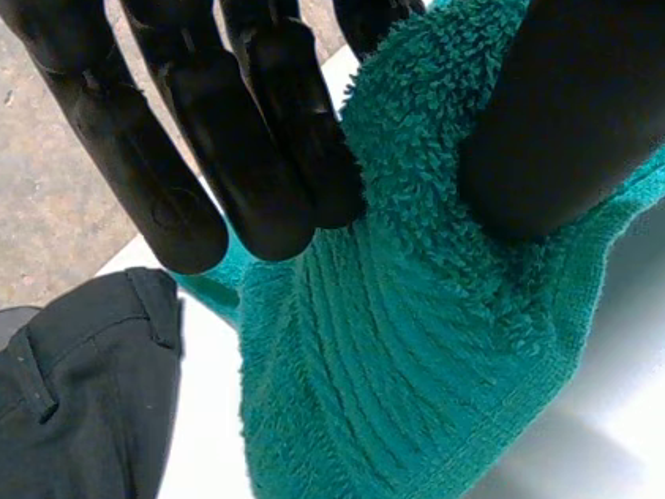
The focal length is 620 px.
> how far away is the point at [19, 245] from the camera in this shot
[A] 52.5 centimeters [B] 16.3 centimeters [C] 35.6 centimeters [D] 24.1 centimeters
[A]
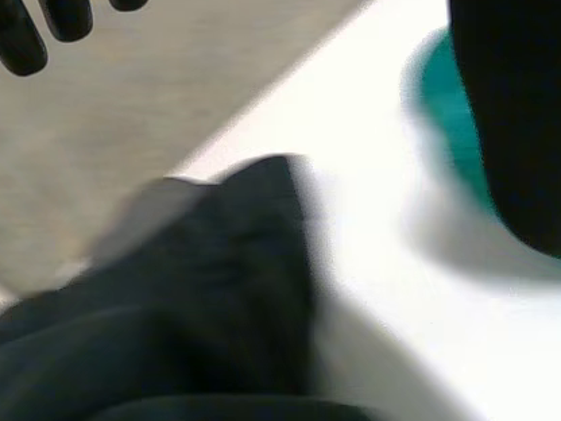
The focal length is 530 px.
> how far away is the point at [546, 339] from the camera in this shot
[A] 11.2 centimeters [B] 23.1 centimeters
[B]
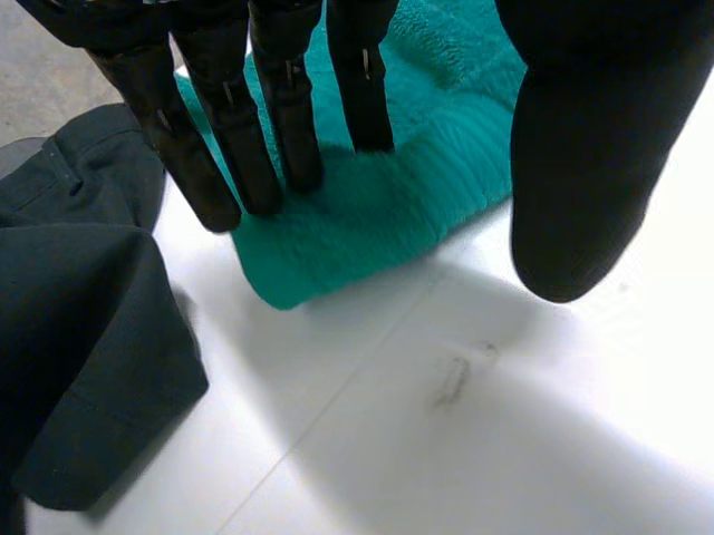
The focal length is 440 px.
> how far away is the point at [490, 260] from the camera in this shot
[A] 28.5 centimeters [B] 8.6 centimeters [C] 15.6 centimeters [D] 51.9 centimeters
[C]
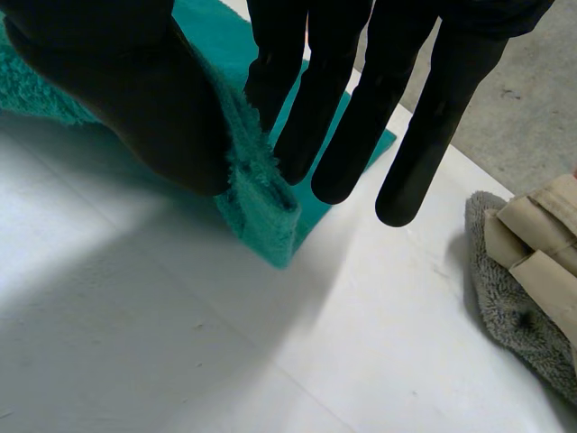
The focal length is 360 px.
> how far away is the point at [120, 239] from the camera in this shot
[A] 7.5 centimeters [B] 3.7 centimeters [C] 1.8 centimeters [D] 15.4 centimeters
[D]
